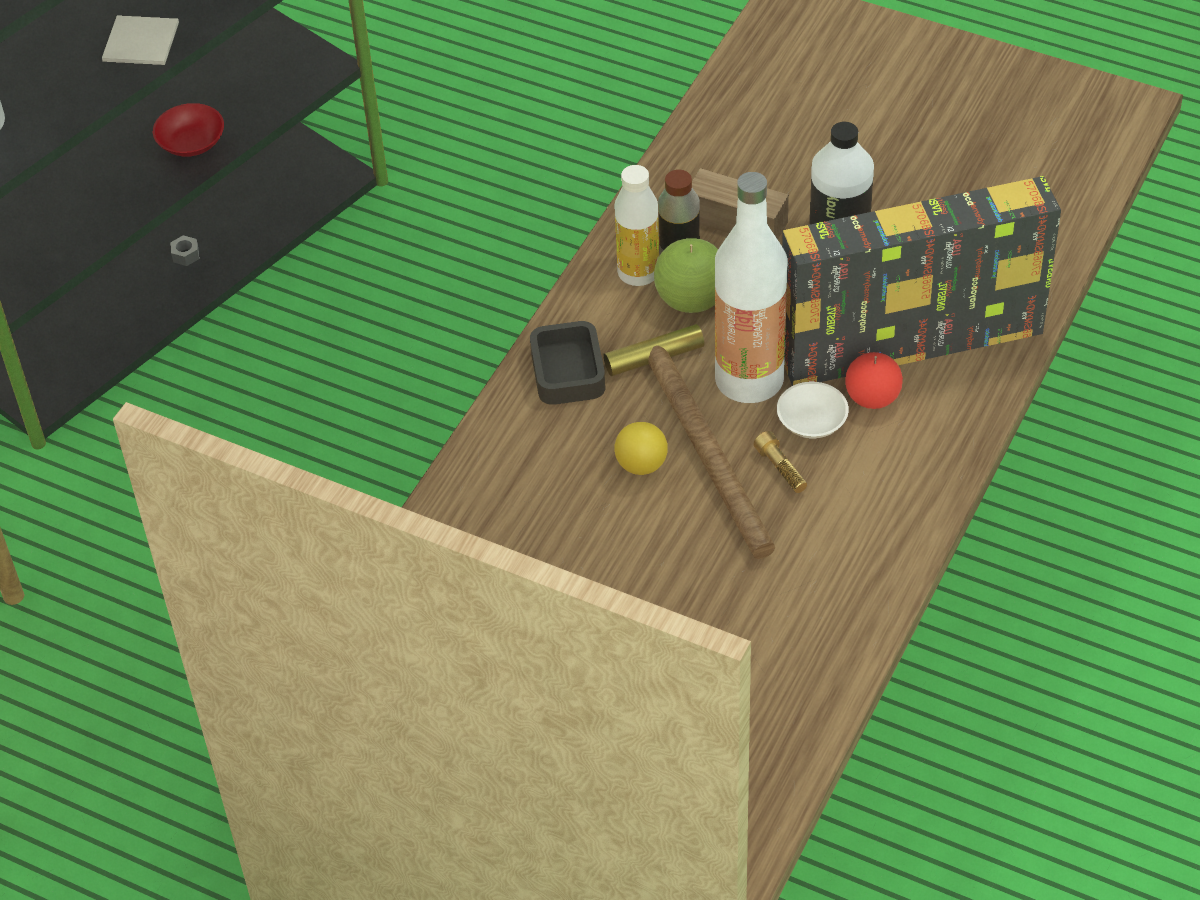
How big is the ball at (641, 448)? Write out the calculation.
Actual span ≈ 5.5 cm
Edges: (641, 422), (641, 474)
Span in pixels = 474 - 422 = 52 px
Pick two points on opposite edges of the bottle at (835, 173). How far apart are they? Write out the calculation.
Actual span ≈ 6.6 cm
Edges: (812, 172), (872, 175)
Span in pixels = √((872 - 812)² + (175 - 172)²) = 60 px
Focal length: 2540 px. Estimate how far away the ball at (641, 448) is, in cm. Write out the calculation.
Distance from the camera = focal length × actual span / span in pixels = 2540 × 5.5 / 52 = 268.7 cm
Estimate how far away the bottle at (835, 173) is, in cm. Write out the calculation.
Distance from the camera = focal length × actual span / span in pixels = 2540 × 6.6 / 60 = 279.4 cm
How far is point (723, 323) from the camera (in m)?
2.706
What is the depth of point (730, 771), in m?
2.053
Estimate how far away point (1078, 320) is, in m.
3.661
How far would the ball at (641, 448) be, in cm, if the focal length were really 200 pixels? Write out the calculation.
Distance from the camera = focal length × actual span / span in pixels = 200 × 5.5 / 52 = 21.2 cm
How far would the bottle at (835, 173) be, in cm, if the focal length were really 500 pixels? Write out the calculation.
Distance from the camera = focal length × actual span / span in pixels = 500 × 6.6 / 60 = 55.0 cm
